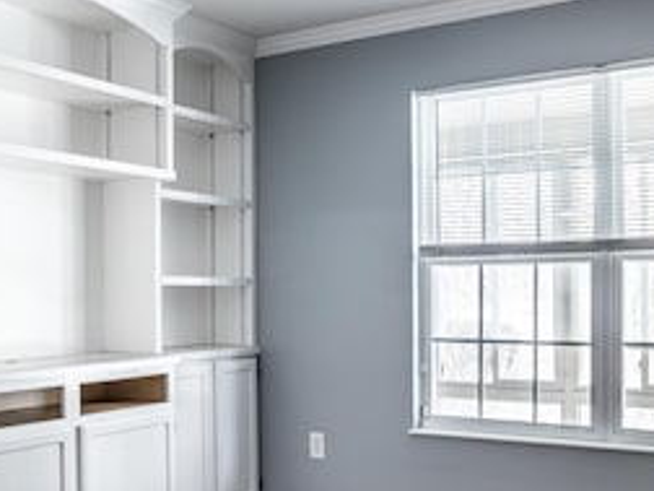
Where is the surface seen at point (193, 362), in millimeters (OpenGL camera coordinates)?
(-652, -568, -4600)

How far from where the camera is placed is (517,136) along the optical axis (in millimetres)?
4563

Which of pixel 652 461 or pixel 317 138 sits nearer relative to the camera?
pixel 652 461

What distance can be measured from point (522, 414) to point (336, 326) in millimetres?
1019

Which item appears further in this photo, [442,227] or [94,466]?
[442,227]

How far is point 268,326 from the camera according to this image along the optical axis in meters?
5.13

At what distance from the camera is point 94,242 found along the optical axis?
4.51m

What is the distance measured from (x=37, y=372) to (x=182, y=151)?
72.4 inches

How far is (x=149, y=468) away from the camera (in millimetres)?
4145

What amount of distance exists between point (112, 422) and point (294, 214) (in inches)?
63.7

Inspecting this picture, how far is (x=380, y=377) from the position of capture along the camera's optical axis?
4.79m

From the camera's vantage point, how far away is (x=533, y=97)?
4.54m

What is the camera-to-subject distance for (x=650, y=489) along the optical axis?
413 centimetres

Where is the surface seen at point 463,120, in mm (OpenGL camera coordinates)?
(637, 587, -4723)

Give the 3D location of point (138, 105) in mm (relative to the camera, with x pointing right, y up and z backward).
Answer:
(-875, 644, -4423)

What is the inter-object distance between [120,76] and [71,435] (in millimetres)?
1738

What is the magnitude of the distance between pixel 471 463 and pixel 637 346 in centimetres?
92

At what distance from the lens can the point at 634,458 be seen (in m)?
4.17

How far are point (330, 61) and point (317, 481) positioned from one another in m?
2.16

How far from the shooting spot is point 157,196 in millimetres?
4387

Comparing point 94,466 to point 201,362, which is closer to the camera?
point 94,466
